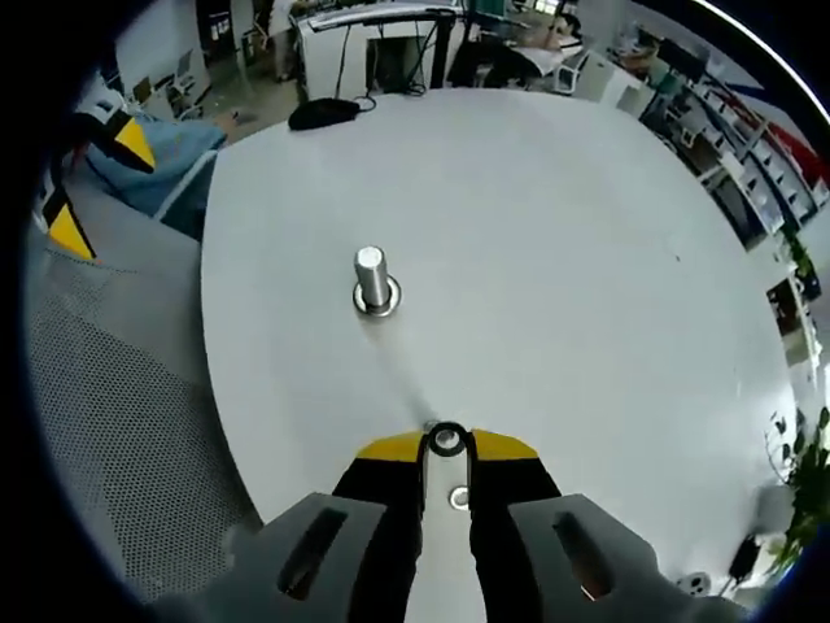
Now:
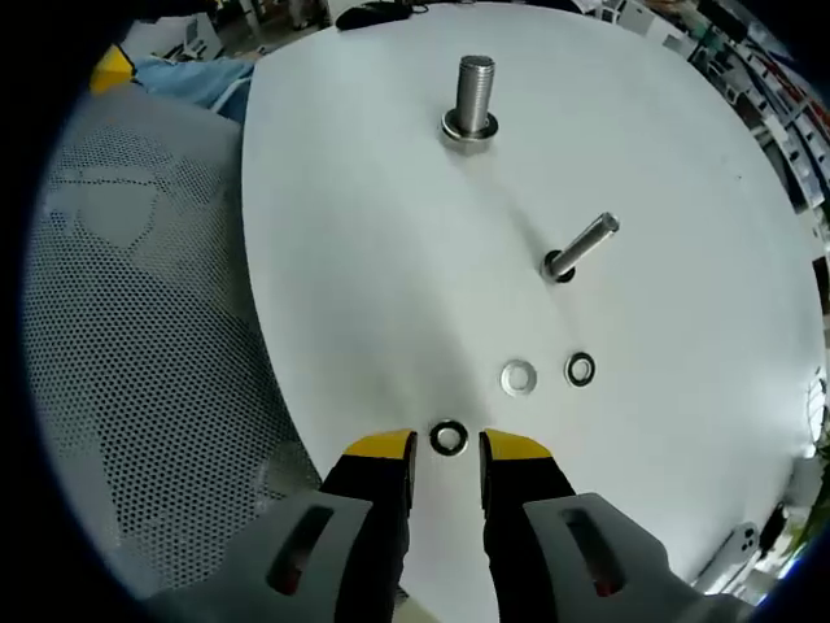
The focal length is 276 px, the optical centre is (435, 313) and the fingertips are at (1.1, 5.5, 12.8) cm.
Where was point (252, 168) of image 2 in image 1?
[210, 298]
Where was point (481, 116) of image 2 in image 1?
[383, 293]
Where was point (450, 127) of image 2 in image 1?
[360, 300]
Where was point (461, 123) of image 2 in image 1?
[367, 300]
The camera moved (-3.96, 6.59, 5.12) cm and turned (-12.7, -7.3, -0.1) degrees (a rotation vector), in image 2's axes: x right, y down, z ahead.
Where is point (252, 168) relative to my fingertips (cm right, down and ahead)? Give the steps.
Match in image 1: (210, 298)
Lens distortion: too large to triangulate
Depth by eye ≈ 16.7 cm
Right of the camera ≈ -15.2 cm
Down from the camera ≈ -12.0 cm
From the fingertips = (right, down, depth) - fingertips = (-15.2, -12.0, 16.7) - (1.1, 5.5, 12.8) = (-16.3, -17.5, 3.9) cm
Would closing now pinch that exact spot? no
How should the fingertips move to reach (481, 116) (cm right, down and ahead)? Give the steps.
Match in image 1: (383, 293)
Lens distortion: too large to triangulate
Depth by eye ≈ 13.3 cm
Right of the camera ≈ 2.8 cm
Down from the camera ≈ -11.8 cm
From the fingertips = (right, down, depth) - fingertips = (2.8, -11.8, 13.3) - (1.1, 5.5, 12.8) = (1.7, -17.3, 0.5) cm
Would closing now pinch that exact spot? no
